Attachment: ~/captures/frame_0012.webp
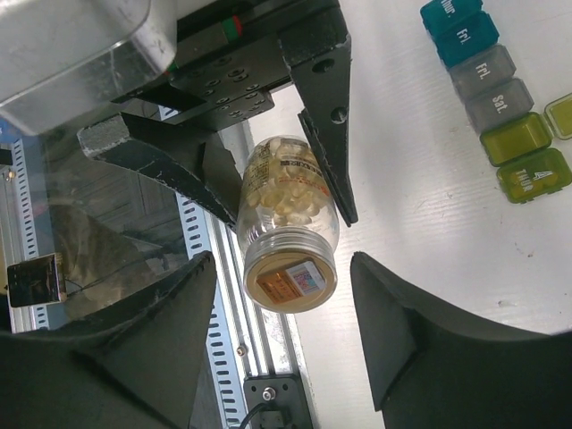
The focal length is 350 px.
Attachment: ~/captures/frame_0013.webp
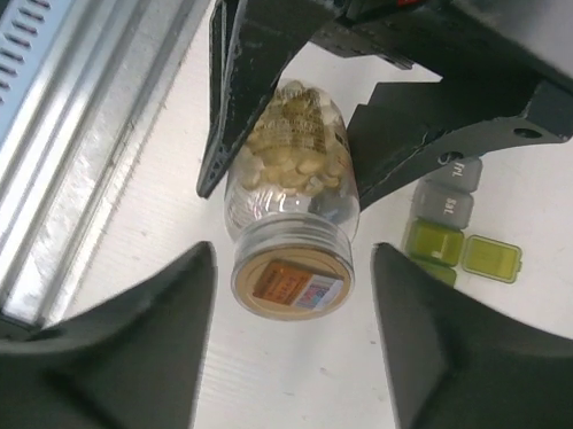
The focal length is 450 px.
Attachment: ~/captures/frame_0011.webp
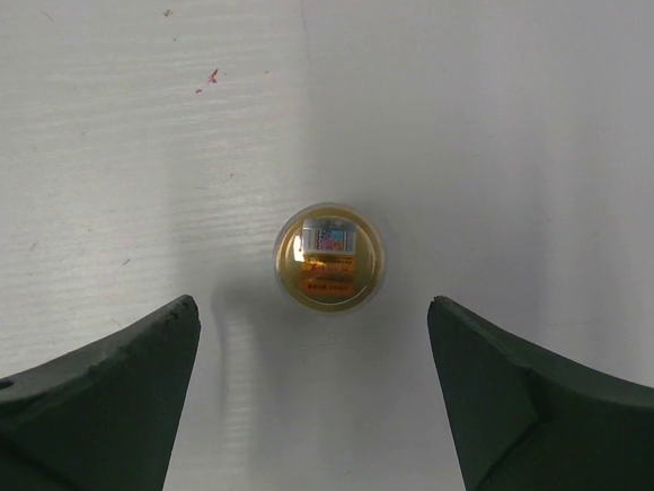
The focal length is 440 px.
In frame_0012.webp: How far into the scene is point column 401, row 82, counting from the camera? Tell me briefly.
30.8 cm from the camera.
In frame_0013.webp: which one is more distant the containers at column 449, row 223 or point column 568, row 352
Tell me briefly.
That would be the containers at column 449, row 223.
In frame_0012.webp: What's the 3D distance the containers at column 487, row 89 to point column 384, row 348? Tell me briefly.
Close to 24.1 cm.
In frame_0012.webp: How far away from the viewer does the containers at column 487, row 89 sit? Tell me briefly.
25.8 cm, roughly.
